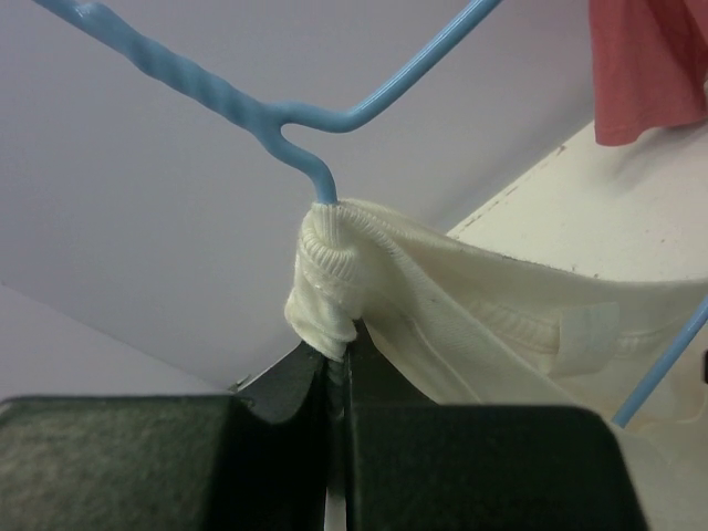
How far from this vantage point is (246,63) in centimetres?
49.3

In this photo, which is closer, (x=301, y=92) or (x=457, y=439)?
(x=457, y=439)

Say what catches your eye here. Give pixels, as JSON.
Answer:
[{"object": "hanger", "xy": [266, 111]}, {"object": "t-shirt", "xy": [465, 321]}]

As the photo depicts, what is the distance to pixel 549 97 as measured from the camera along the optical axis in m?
0.588

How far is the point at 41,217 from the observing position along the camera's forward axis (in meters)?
0.556

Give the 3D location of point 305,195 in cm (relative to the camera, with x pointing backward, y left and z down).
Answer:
(-61.0, 7.8, -10.4)

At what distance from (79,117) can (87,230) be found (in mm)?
157

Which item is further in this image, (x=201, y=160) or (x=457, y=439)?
(x=201, y=160)

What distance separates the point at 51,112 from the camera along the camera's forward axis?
485 mm

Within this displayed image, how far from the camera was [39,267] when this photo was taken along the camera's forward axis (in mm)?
599

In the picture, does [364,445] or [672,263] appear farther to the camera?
[672,263]

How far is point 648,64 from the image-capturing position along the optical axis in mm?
424

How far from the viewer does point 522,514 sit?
29 mm

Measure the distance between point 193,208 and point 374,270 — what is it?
53.2 cm

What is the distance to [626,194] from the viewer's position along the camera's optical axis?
0.497 metres

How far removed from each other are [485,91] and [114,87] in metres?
0.451

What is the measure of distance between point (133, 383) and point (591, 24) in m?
0.758

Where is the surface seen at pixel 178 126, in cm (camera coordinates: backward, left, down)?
(-52.1, 22.2, -17.3)
